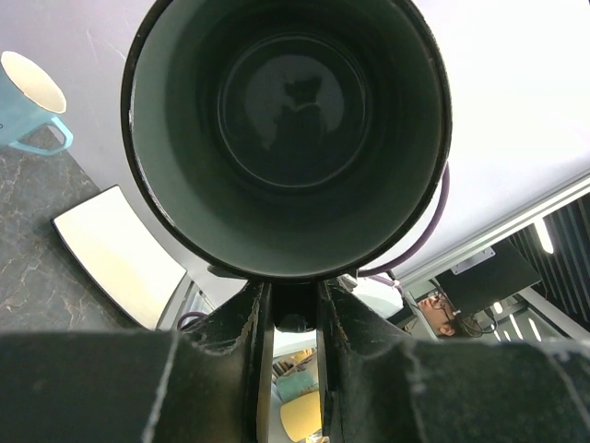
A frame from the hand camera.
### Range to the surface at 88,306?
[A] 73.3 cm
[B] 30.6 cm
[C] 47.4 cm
[C]

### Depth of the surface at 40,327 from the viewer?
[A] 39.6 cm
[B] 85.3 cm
[A]

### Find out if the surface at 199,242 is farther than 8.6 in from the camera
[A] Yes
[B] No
[B]

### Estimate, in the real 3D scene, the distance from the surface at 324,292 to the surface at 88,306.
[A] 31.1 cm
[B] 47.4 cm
[B]

